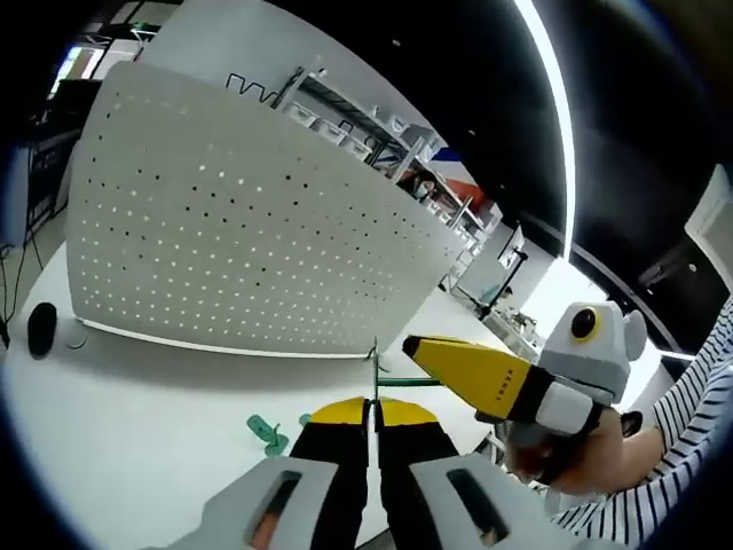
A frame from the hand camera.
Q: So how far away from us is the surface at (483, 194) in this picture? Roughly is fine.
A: 431 centimetres.
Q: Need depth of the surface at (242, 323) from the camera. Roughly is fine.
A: Its depth is about 35 centimetres.
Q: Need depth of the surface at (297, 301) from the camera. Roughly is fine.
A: 39 centimetres.
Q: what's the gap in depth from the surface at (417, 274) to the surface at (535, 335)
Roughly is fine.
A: Roughly 292 centimetres farther from the camera.
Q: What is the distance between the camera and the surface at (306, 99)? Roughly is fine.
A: Roughly 200 centimetres from the viewpoint.
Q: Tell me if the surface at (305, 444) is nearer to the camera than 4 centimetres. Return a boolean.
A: false
